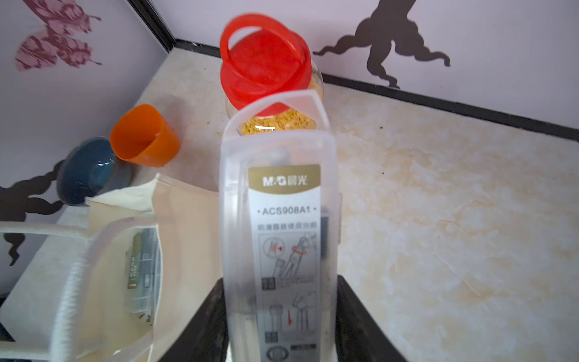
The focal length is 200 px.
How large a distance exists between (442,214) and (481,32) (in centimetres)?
25.8

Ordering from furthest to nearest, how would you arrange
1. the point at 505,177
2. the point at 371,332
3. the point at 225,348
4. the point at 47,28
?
the point at 47,28, the point at 505,177, the point at 225,348, the point at 371,332

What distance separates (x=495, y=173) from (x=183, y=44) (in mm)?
755

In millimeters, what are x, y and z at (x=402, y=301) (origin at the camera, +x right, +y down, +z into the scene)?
(176, 173, 298)

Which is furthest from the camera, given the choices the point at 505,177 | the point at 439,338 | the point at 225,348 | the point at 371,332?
the point at 505,177

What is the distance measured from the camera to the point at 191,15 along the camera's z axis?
513 millimetres

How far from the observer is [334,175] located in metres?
0.073

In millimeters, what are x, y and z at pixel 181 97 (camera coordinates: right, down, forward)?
(-253, -182, 508)

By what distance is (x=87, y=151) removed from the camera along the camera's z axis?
447 millimetres

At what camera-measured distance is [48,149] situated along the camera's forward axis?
0.469 meters

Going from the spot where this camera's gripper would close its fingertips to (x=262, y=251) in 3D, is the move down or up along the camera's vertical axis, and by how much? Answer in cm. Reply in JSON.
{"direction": "up", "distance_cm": 2.5}

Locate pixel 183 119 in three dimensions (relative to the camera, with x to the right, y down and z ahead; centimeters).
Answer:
(-23.7, -12.4, 48.4)

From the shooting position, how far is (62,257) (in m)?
0.425

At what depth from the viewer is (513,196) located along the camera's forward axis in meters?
0.317

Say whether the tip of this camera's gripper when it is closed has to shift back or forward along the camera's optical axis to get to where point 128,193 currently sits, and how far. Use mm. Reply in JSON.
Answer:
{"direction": "forward", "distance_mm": 179}

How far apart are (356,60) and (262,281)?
1.501 feet

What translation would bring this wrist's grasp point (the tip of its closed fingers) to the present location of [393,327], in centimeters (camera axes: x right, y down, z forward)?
(15.8, 15.3, 19.6)

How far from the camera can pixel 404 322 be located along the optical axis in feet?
0.954

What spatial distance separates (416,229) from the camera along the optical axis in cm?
32.6

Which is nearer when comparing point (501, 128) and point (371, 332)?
point (371, 332)

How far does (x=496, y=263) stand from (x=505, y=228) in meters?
0.053

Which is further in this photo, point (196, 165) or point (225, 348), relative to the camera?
point (196, 165)

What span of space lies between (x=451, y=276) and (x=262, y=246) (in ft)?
1.182

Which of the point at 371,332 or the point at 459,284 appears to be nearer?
the point at 371,332

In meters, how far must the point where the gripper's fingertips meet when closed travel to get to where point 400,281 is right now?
0.293

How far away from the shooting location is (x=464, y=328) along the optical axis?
27.8 cm

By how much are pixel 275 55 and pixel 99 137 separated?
44.2 centimetres
